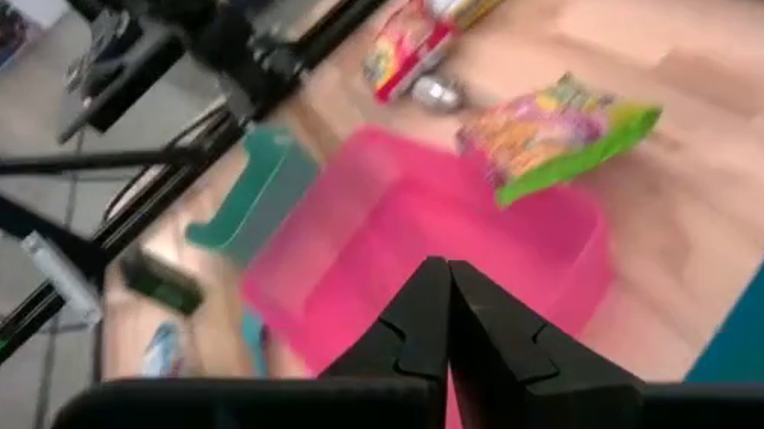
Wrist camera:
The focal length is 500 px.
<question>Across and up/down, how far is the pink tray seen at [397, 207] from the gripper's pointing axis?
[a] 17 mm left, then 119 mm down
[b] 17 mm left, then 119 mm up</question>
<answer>a</answer>
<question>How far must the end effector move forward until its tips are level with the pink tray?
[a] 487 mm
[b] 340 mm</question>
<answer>b</answer>
